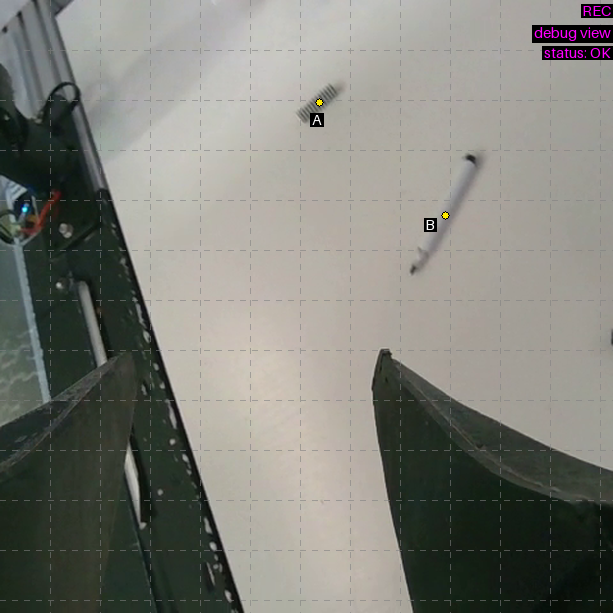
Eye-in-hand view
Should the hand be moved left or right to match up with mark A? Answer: right
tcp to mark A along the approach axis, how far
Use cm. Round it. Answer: 33
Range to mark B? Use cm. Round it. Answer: 37
